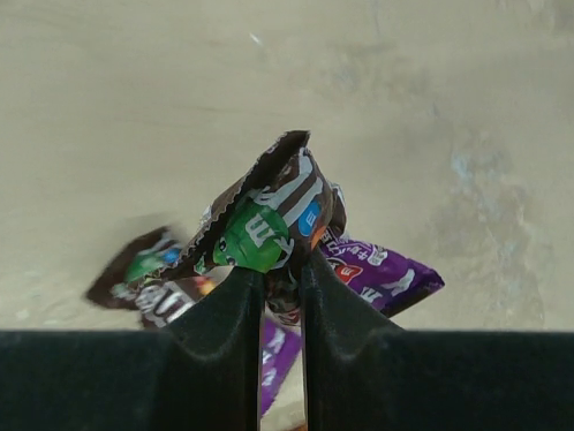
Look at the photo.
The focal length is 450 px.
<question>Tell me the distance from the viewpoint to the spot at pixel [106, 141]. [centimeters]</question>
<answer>28.5</answer>
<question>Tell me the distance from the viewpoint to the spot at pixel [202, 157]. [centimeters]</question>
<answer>29.6</answer>
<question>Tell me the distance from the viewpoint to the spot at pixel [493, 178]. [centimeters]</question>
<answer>33.5</answer>
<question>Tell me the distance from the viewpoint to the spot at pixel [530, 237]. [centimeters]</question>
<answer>34.1</answer>
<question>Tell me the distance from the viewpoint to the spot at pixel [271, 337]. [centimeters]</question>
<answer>28.8</answer>
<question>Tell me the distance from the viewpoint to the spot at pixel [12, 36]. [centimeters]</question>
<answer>27.4</answer>
